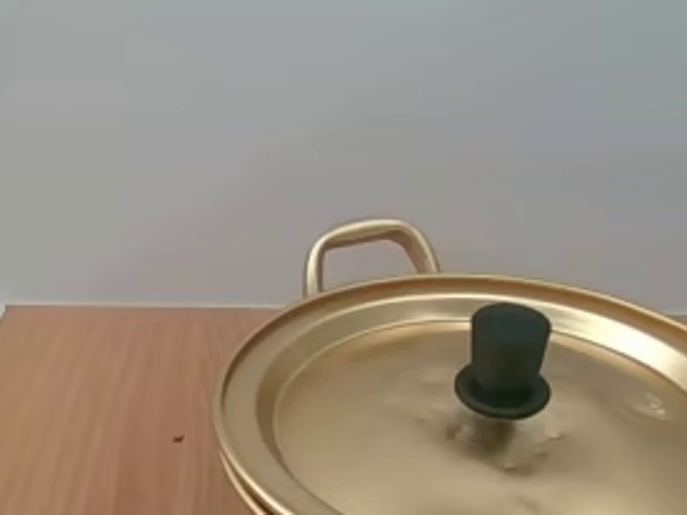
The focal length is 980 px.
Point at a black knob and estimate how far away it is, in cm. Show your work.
Position in the image: (500, 361)
Opposite edges: (501, 418), (505, 304)
Apparent size = √((505 − 501)² + (418 − 304)²) = 114 px
Actual size ≈ 3.3 cm
Distance = focal length × actual size ÷ apparent size = 980 × 3.3 ÷ 114 = 28.4 cm
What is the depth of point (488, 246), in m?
0.479
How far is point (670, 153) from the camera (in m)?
0.454
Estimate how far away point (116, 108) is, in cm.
44.3
